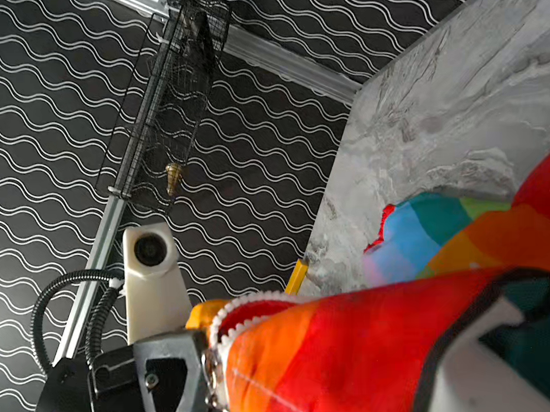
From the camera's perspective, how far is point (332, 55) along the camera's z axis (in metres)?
0.72

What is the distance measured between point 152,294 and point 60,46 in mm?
668

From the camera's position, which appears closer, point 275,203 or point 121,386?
point 121,386

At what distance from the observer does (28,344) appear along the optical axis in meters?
0.61

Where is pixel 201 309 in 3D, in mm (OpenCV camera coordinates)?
(-35, 45, 154)

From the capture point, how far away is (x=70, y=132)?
2.163ft

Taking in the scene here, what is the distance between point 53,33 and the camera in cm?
66.9

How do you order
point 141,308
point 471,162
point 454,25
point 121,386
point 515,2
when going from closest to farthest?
point 121,386, point 141,308, point 471,162, point 515,2, point 454,25

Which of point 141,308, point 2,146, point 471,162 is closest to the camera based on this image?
point 141,308

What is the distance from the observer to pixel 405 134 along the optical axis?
0.49 m

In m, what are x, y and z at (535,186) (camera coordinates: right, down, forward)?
(0.145, -0.009, 0.214)

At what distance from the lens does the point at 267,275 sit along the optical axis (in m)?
0.75

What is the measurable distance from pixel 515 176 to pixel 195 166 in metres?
0.56

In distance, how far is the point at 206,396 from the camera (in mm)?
143

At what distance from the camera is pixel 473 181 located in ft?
1.13

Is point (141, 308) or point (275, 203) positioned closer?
point (141, 308)

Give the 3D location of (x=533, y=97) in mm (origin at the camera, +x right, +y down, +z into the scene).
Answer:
(208, -81, 315)

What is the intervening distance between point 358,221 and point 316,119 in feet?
1.10

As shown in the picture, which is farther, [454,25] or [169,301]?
[454,25]

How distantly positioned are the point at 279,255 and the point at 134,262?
1.810ft

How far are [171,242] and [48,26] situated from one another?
67.8cm

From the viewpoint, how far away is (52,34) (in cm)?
66.8

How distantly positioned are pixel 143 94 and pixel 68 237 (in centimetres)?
30.3
